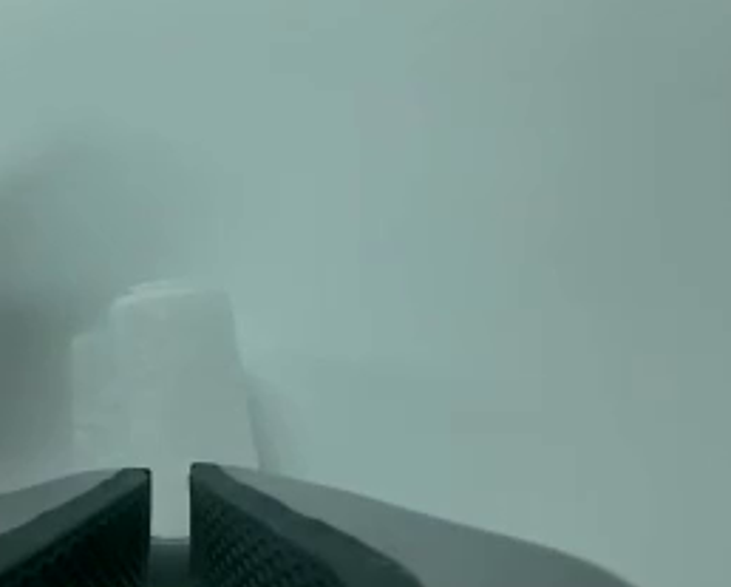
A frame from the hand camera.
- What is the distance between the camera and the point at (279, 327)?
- 0.252 m
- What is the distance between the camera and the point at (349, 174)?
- 0.277 m
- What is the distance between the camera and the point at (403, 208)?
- 0.277 m
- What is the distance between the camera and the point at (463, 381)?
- 0.263 m
